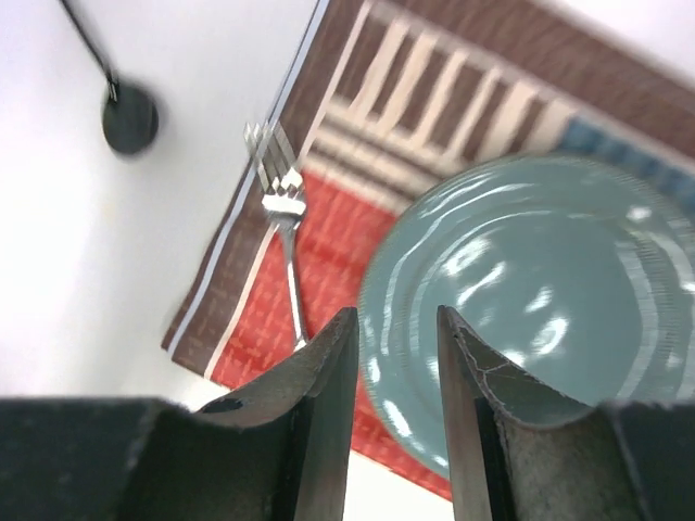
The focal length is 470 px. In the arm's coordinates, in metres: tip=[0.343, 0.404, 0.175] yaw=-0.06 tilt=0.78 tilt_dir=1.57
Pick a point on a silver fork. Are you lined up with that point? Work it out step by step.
Silver fork: at (274, 157)
Spot straight below the gripper: (412, 263)
Offset right in the image ≈ -0.088 m
Offset up in the image ≈ 0.065 m
Image right, in the arm's axes = (cos(yaw), sin(yaw)) = (cos(-0.06), sin(-0.06)) = (0.998, -0.060)
Image up, in the arm's axes = (-sin(yaw), cos(yaw)) = (0.060, 0.998)
Move = offset right * image right + offset up * image up = -0.088 * (0.998, -0.060) + 0.065 * (0.060, 0.998) = (-0.084, 0.070) m
Goal = tip + move = (0.343, 0.404) + (-0.084, 0.070) = (0.259, 0.474) m
Length of the move = sqrt((-0.084)^2 + 0.070^2) = 0.109 m
Lined up (within 0.02 m)? 0.109 >= 0.02, so no
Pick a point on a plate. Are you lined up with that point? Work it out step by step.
Plate: at (543, 243)
Spot straight below the gripper: (412, 263)
Offset right in the image ≈ 0.079 m
Offset up in the image ≈ 0.012 m
Image right, in the arm's axes = (cos(yaw), sin(yaw)) = (cos(-0.06), sin(-0.06)) = (0.998, -0.060)
Image up, in the arm's axes = (-sin(yaw), cos(yaw)) = (0.060, 0.998)
Move = offset right * image right + offset up * image up = 0.079 * (0.998, -0.060) + 0.012 * (0.060, 0.998) = (0.080, 0.007) m
Goal = tip + move = (0.343, 0.404) + (0.080, 0.007) = (0.423, 0.411) m
Length of the move = sqrt(0.080^2 + 0.007^2) = 0.080 m
Lined up (within 0.02 m)? 0.080 >= 0.02, so no
